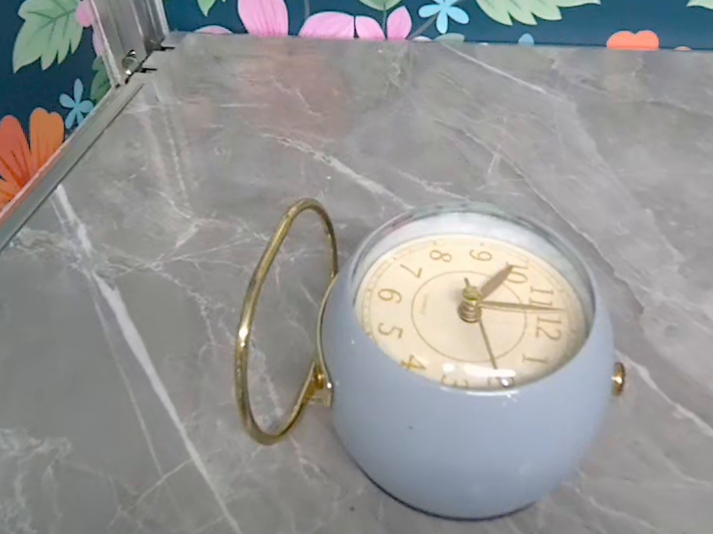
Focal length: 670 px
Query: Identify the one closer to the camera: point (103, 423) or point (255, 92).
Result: point (103, 423)
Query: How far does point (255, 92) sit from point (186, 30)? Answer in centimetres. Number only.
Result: 14.0
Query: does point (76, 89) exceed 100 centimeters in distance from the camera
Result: No.
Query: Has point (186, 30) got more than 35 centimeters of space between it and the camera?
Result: Yes.
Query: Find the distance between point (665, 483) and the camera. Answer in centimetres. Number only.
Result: 20.2
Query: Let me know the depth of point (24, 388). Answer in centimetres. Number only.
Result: 25.2
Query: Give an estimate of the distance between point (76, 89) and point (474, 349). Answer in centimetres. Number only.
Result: 37.0
